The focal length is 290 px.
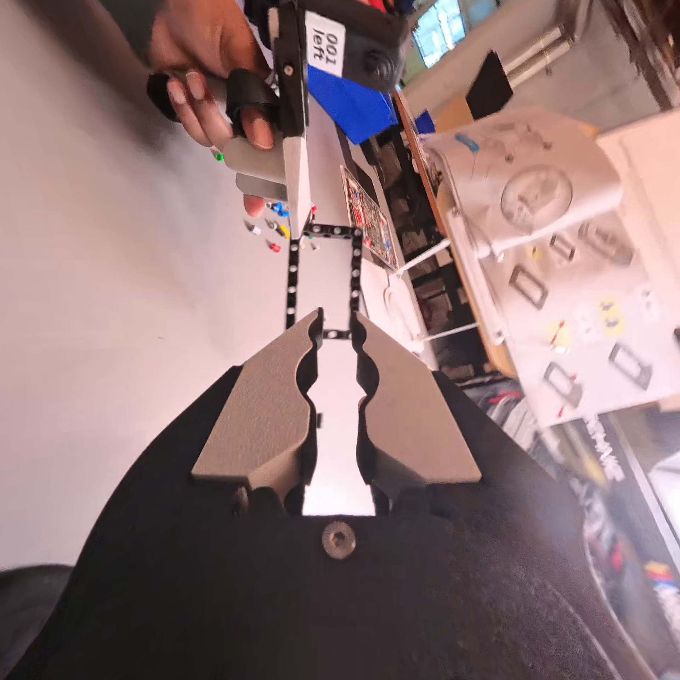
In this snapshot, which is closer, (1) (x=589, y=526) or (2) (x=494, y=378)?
(1) (x=589, y=526)

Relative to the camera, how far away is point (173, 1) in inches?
7.00

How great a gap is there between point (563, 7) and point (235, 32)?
5.826 meters

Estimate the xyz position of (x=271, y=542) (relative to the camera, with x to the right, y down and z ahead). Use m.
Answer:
(-0.012, 0.035, 0.049)

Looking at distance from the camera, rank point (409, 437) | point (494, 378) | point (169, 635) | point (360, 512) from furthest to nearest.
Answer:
1. point (494, 378)
2. point (360, 512)
3. point (409, 437)
4. point (169, 635)

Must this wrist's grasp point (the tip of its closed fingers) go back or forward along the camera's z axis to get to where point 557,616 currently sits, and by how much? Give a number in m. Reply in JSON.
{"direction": "back", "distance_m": 0.111}

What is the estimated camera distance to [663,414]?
49.6 cm

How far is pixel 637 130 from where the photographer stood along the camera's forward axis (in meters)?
0.397

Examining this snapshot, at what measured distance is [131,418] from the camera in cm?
16.3

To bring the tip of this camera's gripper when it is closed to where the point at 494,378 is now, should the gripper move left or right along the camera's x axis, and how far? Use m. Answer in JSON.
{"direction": "right", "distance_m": 0.316}

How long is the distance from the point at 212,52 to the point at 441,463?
10.74 inches

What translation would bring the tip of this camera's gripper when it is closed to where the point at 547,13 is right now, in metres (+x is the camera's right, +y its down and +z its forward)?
(2.635, -4.145, 3.479)

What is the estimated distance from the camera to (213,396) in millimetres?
84

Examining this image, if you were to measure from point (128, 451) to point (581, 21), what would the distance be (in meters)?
5.844

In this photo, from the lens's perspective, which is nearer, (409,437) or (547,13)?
(409,437)

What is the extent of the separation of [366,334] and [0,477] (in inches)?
6.48

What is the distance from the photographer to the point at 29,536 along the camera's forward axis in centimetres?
12.1

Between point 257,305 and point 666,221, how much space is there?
54.7 cm

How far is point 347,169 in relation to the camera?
0.568m

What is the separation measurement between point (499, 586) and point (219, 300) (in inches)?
9.41

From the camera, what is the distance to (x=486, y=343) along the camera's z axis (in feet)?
1.406

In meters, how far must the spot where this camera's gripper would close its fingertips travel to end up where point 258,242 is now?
0.188

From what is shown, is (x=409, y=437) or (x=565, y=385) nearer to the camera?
(x=409, y=437)

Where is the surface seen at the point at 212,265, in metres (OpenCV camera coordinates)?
(-0.108, -0.063, 0.241)

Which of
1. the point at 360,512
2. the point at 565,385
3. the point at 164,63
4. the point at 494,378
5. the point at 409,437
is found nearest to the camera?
the point at 409,437

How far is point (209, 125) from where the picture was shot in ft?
0.701

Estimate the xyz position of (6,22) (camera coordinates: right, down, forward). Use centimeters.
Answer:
(-20.0, -19.1, 17.1)
